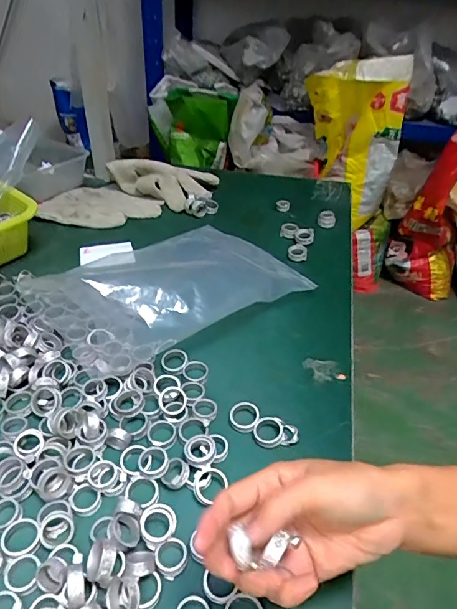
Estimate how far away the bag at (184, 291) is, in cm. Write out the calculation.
Edge pixels: (17, 284), (315, 287)
Actual span ≈ 36.7 cm
Span in pixels = √((315 − 17)² + (287 − 284)²) = 298 px
Focal length ≈ 440 px
Depth = focal length × actual span ÷ span in pixels = 440 × 36.7 ÷ 298 = 54.2 cm
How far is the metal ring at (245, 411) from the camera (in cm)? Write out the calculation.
Edge pixels: (244, 401), (244, 433)
Actual span ≈ 3.0 cm
Span in pixels = 433 − 401 = 32 px
Depth = focal length × actual span ÷ span in pixels = 440 × 3.0 ÷ 32 = 41.2 cm
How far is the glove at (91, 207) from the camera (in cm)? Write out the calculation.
Edge pixels: (38, 207), (161, 207)
Actual span ≈ 20.4 cm
Span in pixels = 161 − 38 = 123 px
Depth = focal length × actual span ÷ span in pixels = 440 × 20.4 ÷ 123 = 73.0 cm
